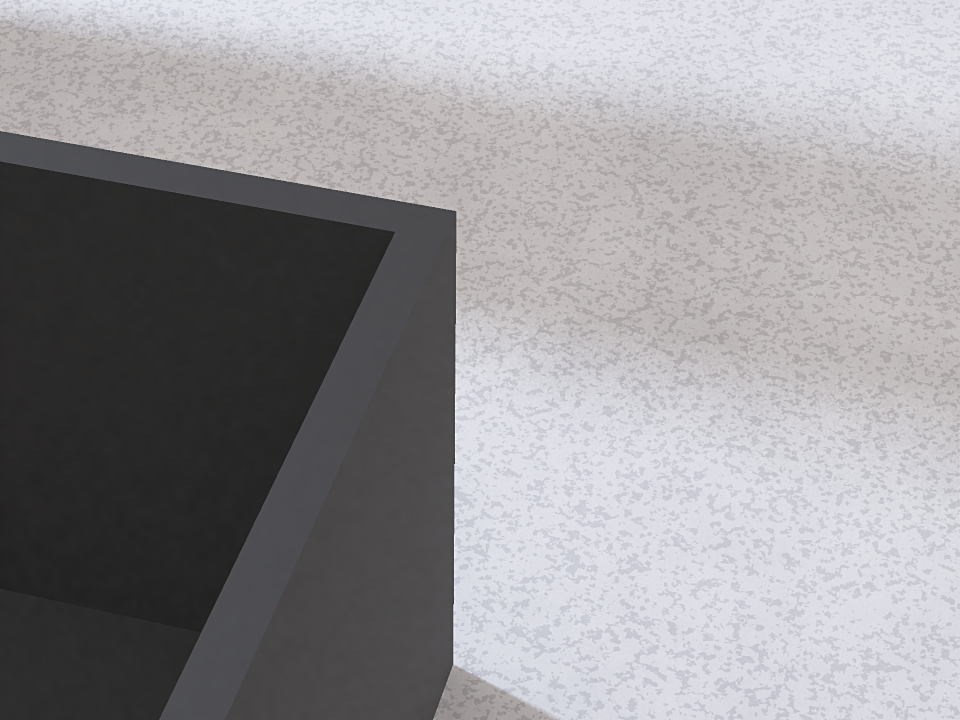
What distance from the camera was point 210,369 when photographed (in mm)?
407

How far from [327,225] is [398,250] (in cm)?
1.5

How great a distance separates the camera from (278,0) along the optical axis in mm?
649

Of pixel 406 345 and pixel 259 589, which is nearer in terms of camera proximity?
pixel 259 589

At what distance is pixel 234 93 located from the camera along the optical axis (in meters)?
0.613

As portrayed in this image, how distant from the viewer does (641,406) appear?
517 millimetres

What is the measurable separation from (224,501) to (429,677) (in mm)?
54

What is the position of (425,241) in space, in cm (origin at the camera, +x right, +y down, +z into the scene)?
(-0.9, -2.0, 37.1)

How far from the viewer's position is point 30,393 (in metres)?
0.424

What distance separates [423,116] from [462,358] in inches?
4.02

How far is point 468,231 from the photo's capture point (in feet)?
1.860

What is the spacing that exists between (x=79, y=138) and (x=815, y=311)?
0.676 ft

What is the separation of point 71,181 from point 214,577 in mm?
99

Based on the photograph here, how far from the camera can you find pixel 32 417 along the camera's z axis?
0.429 m

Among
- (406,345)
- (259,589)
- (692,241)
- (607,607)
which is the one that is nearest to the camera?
(259,589)

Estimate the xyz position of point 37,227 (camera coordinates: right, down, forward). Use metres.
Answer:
(-0.080, -0.024, 0.395)

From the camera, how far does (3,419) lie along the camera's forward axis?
431 mm

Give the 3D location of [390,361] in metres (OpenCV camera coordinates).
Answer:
(-0.014, 0.000, 0.349)

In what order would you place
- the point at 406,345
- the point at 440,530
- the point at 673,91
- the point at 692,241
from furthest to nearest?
the point at 673,91
the point at 692,241
the point at 440,530
the point at 406,345

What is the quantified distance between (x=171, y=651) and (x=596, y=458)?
4.36 inches

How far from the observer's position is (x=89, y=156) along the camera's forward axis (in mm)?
388

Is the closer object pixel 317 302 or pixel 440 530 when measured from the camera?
pixel 317 302

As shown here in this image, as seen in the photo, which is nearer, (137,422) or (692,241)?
(137,422)
